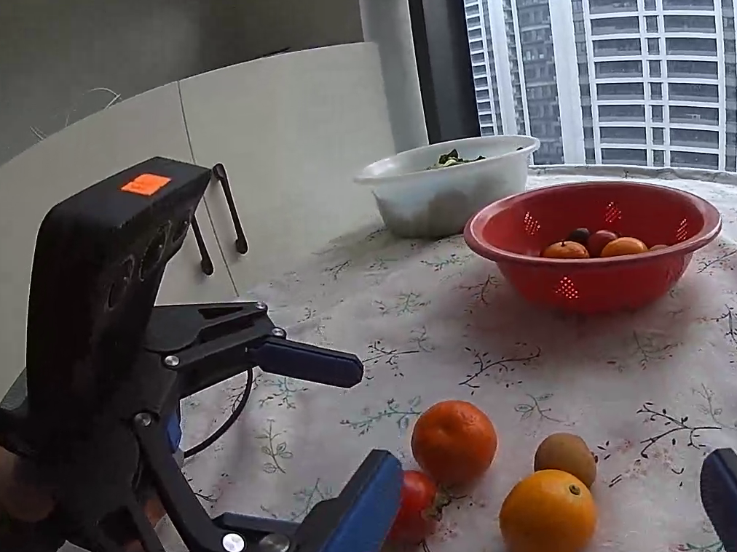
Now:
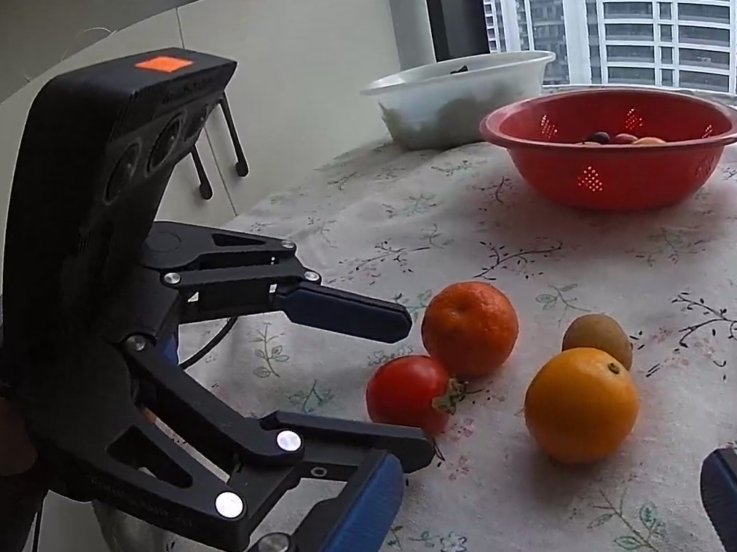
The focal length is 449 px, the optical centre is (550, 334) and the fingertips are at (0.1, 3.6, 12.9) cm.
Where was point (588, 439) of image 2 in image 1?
[553, 546]
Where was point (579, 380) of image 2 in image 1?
[545, 498]
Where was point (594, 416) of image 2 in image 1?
[557, 528]
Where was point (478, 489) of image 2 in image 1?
out of view
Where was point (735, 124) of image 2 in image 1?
[707, 222]
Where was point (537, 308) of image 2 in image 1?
[516, 418]
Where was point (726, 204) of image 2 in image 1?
[697, 302]
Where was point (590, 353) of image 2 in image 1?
[556, 474]
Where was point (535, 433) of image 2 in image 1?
[508, 540]
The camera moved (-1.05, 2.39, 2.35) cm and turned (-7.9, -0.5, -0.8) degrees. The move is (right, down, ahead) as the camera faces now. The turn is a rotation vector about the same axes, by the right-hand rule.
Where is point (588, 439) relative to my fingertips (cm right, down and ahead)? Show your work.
Match in image 1: (553, 546)
Lens distortion: too large to triangulate
Depth by eye ≈ 13.1 cm
Right of the camera = (x - centre x) · depth / focal length = (588 - 550) · 13.1 / 449 = 1.1 cm
Down from the camera = (y - centre y) · depth / focal length = (439 - 334) · 13.1 / 449 = 3.1 cm
Offset = (right, down, depth) - fingertips = (1.1, 3.1, 13.1) - (0.1, 3.6, 12.9) = (1.0, -0.5, 0.2) cm
If I closed now, would that point be between the fingertips? yes
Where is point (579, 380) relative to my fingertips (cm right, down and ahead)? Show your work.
Match in image 1: (545, 498)
Lens distortion: too large to triangulate
Depth by eye ≈ 13.3 cm
Right of the camera = (x - centre x) · depth / focal length = (579 - 550) · 13.3 / 449 = 0.9 cm
Down from the camera = (y - centre y) · depth / focal length = (380 - 334) · 13.3 / 449 = 1.4 cm
Offset = (right, down, depth) - fingertips = (0.9, 1.4, 13.3) - (0.1, 3.6, 12.9) = (0.8, -2.2, 0.4) cm
If I closed now, would that point be between the fingertips? no
